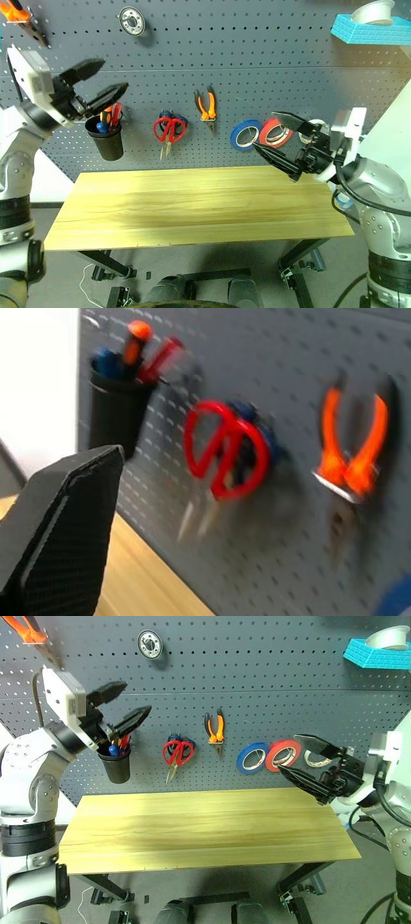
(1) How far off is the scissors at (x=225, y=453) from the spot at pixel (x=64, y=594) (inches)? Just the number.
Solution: 13.9
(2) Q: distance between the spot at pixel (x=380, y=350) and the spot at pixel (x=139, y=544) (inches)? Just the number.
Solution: 18.6
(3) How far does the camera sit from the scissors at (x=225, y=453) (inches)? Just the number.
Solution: 16.6
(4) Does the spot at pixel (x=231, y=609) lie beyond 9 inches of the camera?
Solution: yep
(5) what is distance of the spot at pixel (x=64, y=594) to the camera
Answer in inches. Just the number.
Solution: 2.9
